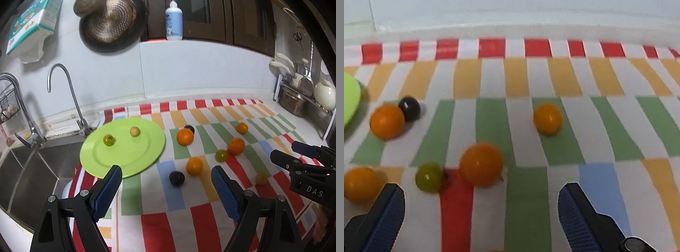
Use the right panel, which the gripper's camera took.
Find the true width of the green fruit at pixel 429,176. around 3.0 cm
How far off is the green fruit at pixel 429,176 from whoever took this picture? around 24.4 cm
